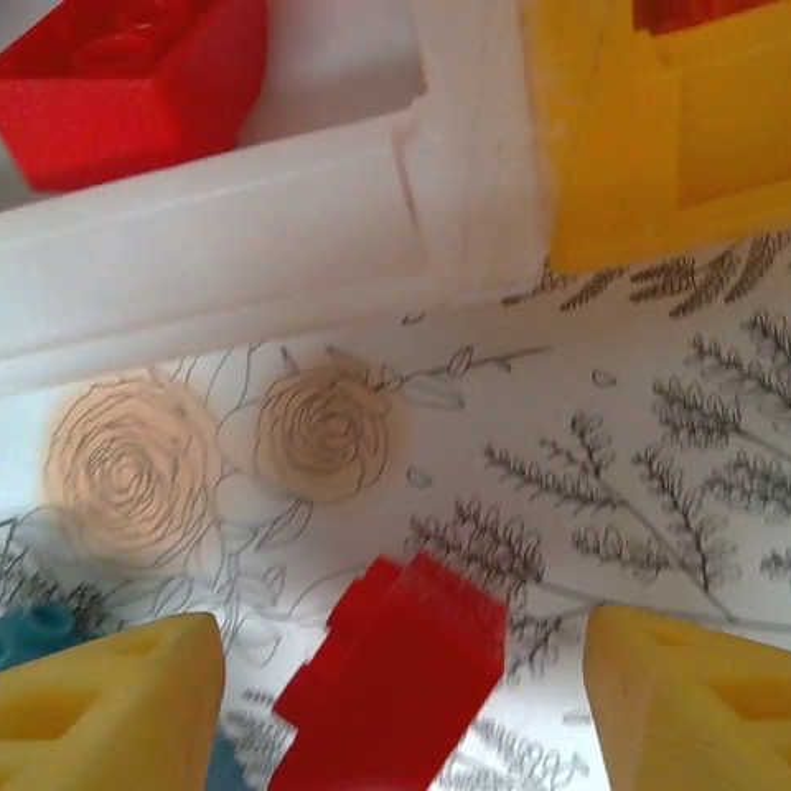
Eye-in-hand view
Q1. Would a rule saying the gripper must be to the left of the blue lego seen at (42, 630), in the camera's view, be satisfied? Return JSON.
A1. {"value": "no"}

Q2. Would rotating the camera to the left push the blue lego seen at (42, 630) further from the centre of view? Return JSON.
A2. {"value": "no"}

